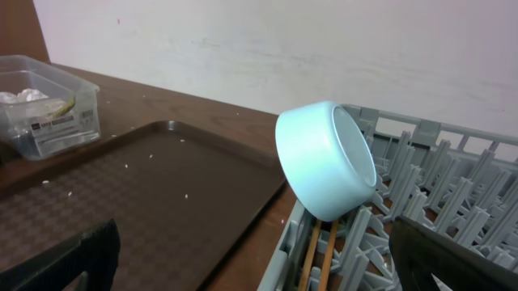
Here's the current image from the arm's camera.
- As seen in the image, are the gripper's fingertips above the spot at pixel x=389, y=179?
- No
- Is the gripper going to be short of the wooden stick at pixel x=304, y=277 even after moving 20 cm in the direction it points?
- No
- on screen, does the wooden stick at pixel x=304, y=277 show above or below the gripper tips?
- Below
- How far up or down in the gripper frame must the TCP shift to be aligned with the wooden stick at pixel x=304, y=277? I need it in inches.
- Down 5.8 in
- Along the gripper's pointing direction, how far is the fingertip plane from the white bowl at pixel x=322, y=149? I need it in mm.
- 120 mm
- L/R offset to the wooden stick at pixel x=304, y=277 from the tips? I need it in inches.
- Right 1.8 in
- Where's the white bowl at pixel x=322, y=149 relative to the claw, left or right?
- Right
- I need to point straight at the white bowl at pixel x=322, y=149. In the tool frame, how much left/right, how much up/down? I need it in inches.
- Right 2.1 in / down 0.8 in
